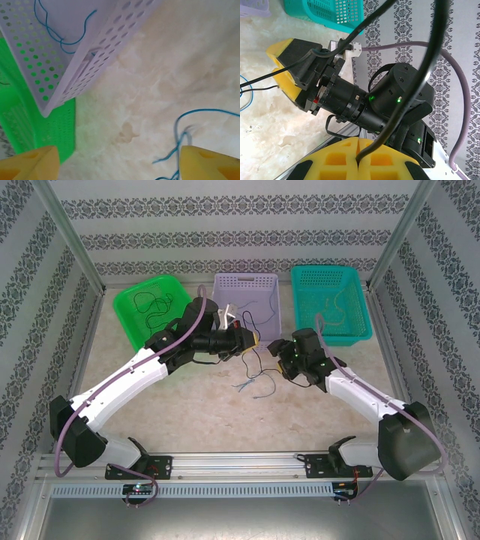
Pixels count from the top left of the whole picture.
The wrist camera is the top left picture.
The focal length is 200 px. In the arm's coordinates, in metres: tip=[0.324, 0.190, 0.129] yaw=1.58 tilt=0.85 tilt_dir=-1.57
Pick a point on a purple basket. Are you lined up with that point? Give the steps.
Purple basket: at (123, 8)
Going straight down, the gripper lands at: (225, 82)
Offset right in the image: about -0.061 m
Offset up in the image: about 0.058 m
Image right, in the arm's axes = (cos(yaw), sin(yaw)) = (cos(1.58), sin(1.58)) = (-0.009, 1.000)
Image up, in the arm's axes = (-sin(yaw), cos(yaw)) = (-1.000, -0.009)
Move = offset right * image right + offset up * image up = -0.061 * (-0.009, 1.000) + 0.058 * (-1.000, -0.009) = (-0.057, -0.062) m
New position = tip + move = (0.324, 0.190) + (-0.057, -0.062) = (0.267, 0.128) m
Length of the move = sqrt((-0.057)^2 + (-0.062)^2) = 0.084 m
Lined up (within 0.02 m)? 0.084 >= 0.02, so no
